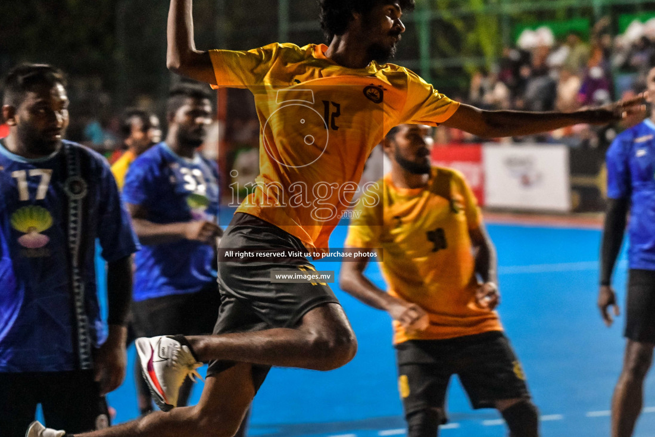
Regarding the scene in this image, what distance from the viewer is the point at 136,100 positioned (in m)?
32.8

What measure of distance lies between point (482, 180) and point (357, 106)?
18312 millimetres

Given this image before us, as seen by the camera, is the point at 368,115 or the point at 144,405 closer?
the point at 368,115

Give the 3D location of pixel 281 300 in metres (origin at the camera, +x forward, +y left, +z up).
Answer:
(4.32, 0.17, -0.31)

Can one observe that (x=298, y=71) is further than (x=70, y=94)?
No

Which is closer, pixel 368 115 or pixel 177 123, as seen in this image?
pixel 368 115

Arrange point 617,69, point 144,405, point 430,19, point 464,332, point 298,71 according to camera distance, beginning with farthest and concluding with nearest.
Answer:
1. point 430,19
2. point 617,69
3. point 144,405
4. point 464,332
5. point 298,71

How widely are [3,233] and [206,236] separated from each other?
198 centimetres

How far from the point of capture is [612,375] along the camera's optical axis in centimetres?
895

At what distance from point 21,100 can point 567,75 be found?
737 inches

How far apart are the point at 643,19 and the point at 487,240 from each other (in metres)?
18.2

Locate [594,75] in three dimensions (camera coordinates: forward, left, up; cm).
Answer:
(2162, -505, 271)

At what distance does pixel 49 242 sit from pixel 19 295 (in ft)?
0.79

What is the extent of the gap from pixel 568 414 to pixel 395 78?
3.81 m

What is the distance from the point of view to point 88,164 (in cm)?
465

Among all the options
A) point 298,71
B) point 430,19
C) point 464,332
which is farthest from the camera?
point 430,19

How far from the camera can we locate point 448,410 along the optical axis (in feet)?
25.7

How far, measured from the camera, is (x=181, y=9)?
4.34 metres

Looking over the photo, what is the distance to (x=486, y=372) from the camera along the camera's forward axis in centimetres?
537

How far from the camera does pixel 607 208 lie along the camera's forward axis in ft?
21.8

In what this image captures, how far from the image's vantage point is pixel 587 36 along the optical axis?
937 inches

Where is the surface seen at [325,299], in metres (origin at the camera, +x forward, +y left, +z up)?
(4.29, 0.01, -0.30)

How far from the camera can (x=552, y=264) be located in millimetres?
15736
